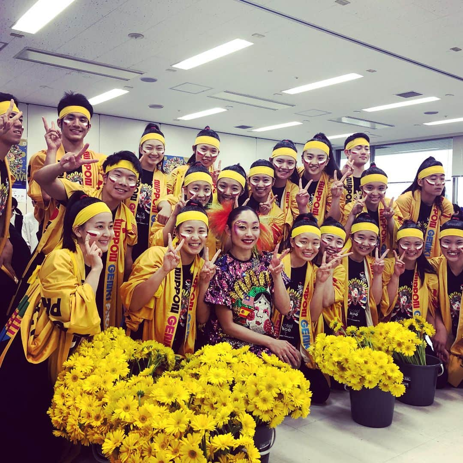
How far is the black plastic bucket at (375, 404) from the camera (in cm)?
271.1
